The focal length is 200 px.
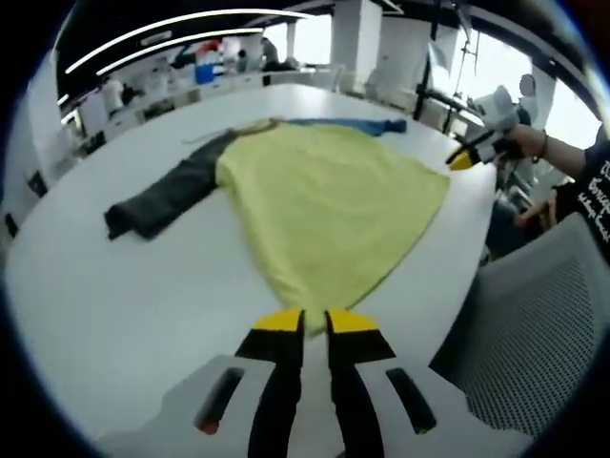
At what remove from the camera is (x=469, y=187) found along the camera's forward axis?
0.326 meters

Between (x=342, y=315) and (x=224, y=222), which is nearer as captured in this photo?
(x=342, y=315)

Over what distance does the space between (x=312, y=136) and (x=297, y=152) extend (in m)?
0.075

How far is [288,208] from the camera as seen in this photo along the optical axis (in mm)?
237

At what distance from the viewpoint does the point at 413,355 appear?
0.129 meters

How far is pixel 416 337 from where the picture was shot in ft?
0.460

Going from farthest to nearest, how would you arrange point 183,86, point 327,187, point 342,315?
point 183,86 > point 327,187 > point 342,315

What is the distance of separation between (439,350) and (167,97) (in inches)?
97.34

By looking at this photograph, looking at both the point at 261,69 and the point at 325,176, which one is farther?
the point at 261,69

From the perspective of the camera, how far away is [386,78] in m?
3.685

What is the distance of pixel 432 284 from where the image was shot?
177 mm

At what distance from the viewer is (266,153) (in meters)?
0.327

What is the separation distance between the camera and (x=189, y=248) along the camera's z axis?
191 millimetres

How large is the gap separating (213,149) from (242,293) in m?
0.298

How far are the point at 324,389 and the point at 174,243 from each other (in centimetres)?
21.0

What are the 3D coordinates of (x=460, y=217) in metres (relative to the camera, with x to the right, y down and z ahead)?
(0.233, -0.011, 0.256)

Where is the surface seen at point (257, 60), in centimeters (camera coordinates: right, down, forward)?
(-100.0, -298.6, 270.8)
